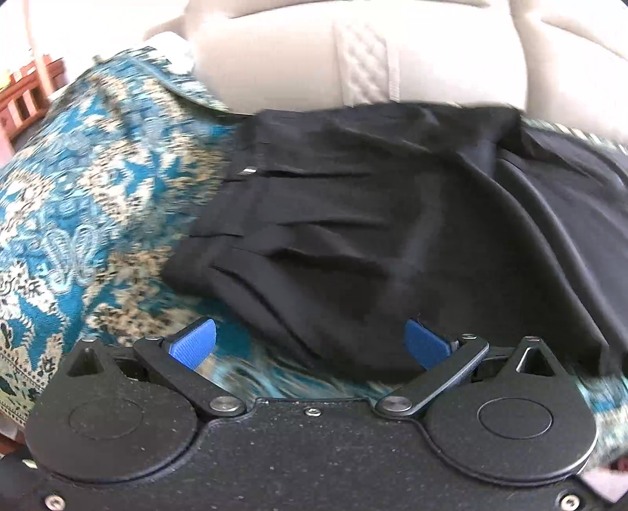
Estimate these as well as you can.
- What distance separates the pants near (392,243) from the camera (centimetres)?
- 20 centimetres
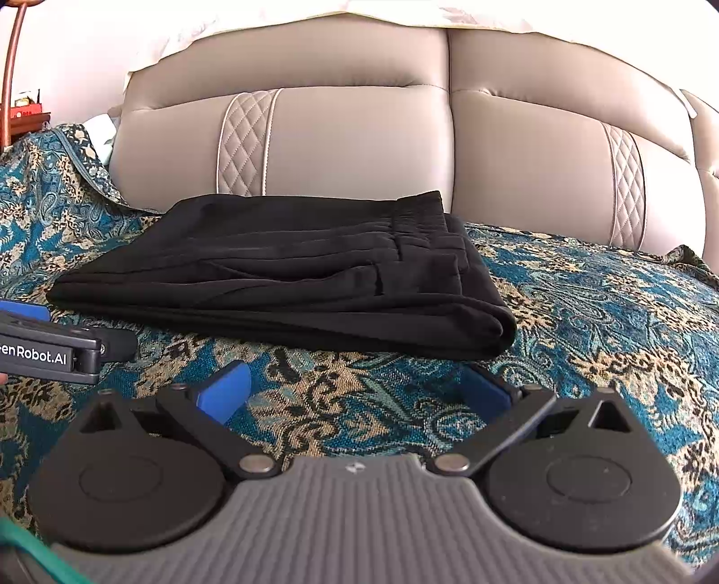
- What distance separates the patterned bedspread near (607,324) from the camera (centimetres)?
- 19 centimetres
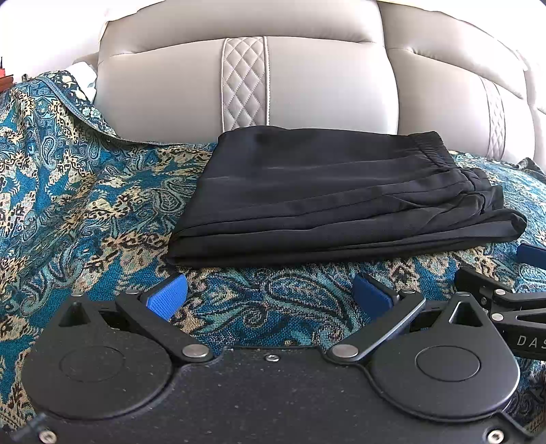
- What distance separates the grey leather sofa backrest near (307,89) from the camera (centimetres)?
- 43 centimetres
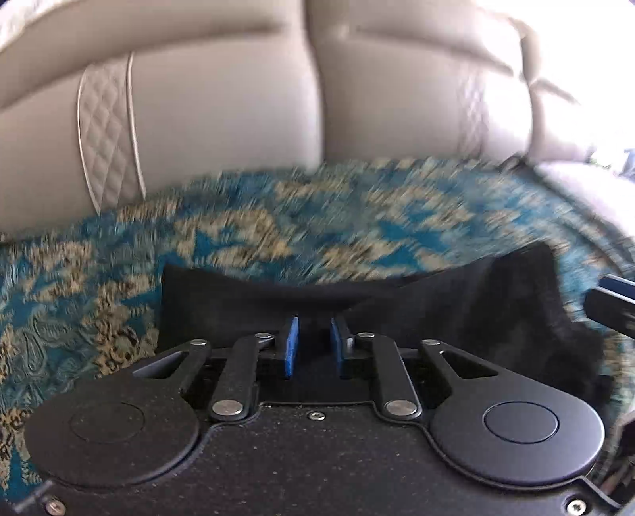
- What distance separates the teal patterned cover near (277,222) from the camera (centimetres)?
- 32 centimetres
